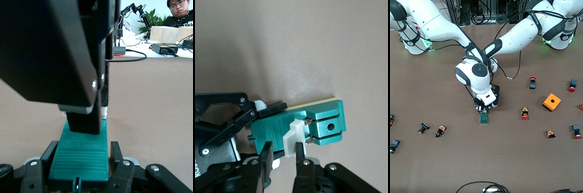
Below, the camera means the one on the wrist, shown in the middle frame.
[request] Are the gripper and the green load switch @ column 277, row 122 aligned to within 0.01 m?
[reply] No.
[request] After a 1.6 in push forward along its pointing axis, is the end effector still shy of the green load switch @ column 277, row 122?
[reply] No.
